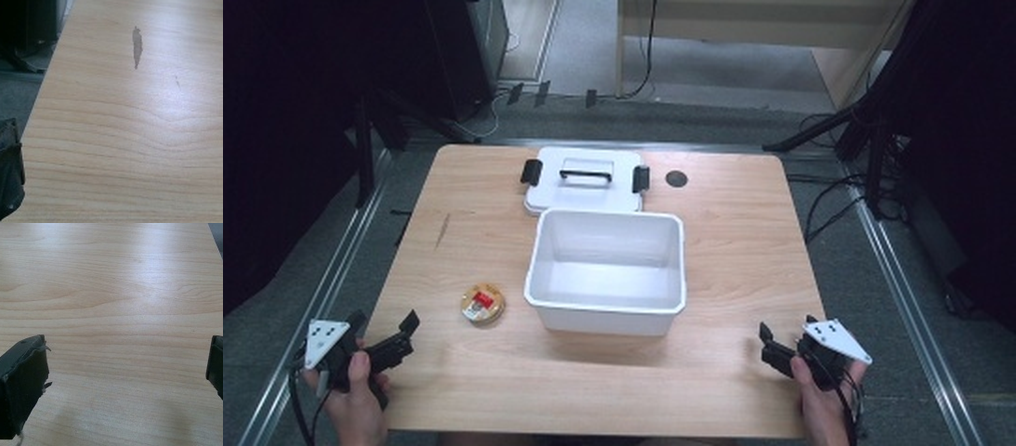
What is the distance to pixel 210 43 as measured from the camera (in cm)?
31.3

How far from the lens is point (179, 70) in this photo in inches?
9.99

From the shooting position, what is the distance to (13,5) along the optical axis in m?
1.32

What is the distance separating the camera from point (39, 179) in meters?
0.14

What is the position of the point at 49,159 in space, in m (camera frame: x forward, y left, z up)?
(0.156, 0.033, -0.026)

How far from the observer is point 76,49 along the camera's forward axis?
25.9cm

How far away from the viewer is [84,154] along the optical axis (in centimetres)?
16.1

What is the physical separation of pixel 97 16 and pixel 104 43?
0.221 ft

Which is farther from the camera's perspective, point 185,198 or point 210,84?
point 210,84

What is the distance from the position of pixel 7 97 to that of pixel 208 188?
1.26 metres

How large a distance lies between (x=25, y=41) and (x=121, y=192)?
1.39 metres

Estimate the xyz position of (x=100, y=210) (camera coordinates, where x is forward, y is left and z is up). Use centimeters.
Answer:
(13.4, 0.5, -4.7)

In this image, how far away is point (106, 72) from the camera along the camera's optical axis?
0.769 ft

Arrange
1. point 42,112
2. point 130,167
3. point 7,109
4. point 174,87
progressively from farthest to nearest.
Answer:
point 7,109
point 174,87
point 42,112
point 130,167

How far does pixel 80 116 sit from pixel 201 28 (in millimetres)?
233

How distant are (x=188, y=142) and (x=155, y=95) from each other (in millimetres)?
52

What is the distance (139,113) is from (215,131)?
54mm

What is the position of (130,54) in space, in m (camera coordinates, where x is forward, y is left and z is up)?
(0.265, -0.018, 0.052)

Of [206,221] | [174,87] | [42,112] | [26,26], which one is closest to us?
[206,221]

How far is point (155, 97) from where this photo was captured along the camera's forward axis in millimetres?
215

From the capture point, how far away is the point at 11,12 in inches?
52.80

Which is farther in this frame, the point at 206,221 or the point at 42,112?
the point at 42,112
